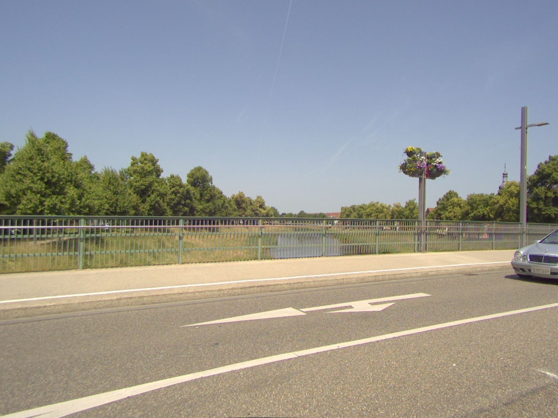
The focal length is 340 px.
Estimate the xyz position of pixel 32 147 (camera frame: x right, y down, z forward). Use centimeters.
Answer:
(-1832, -439, 2478)

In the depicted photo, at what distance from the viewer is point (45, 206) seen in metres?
24.0

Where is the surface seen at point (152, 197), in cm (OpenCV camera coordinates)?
(-2420, -212, 6472)

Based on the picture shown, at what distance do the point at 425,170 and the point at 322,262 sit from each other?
23.4ft

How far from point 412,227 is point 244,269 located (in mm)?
8503

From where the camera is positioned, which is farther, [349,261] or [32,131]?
[32,131]

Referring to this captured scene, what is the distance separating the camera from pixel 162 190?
67.3 m

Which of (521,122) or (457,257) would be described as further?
(521,122)

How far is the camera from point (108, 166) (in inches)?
1805

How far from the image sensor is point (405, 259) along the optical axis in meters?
11.1

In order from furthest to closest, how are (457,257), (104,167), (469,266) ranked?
1. (104,167)
2. (457,257)
3. (469,266)

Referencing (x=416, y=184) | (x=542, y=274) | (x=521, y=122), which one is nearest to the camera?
(x=542, y=274)

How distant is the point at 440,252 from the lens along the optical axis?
13704mm

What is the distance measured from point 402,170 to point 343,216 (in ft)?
11.6

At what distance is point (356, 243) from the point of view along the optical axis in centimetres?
1274

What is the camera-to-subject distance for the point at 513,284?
8.12m

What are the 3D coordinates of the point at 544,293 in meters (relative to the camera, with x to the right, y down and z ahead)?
(5.28, 1.63, 7.06)

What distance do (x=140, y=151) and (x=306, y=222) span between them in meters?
69.7

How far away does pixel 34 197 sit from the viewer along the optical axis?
2371 centimetres

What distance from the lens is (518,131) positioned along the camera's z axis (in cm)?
1823

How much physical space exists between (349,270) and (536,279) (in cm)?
460

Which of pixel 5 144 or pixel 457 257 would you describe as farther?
pixel 5 144

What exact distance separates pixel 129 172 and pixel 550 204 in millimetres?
89105
